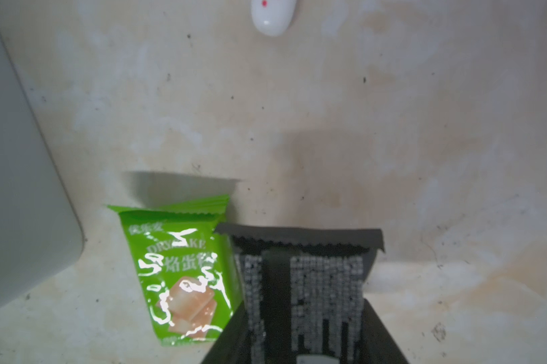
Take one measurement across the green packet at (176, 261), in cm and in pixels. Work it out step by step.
True size ≈ 6.5 cm
Edges: (169, 205), (187, 344)
Size in pixels = √((187 − 169)² + (344 − 205)²) = 140 px
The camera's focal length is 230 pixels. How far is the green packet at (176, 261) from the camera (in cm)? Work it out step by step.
Depth = focal length × true size / size in pixels = 230 × 6.5 / 140 = 10.7 cm
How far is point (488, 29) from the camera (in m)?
0.087
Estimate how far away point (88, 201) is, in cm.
11.4
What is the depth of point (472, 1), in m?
0.085
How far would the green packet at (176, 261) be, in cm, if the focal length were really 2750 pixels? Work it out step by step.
Depth = focal length × true size / size in pixels = 2750 × 6.5 / 140 = 127.7 cm
